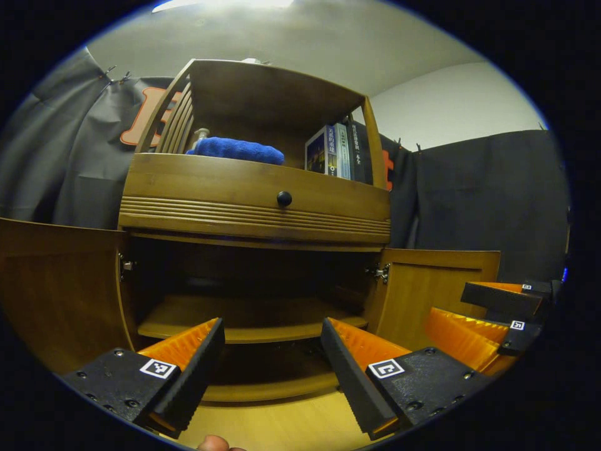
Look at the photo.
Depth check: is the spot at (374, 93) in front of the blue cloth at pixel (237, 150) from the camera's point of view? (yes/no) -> no
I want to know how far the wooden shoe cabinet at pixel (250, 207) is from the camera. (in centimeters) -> 30.0 centimeters
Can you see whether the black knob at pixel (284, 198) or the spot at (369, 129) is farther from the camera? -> the spot at (369, 129)
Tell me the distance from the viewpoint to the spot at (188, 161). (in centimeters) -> 26.9 centimeters
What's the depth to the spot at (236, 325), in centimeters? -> 35.2 centimeters
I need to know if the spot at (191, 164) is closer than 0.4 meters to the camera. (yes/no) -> yes
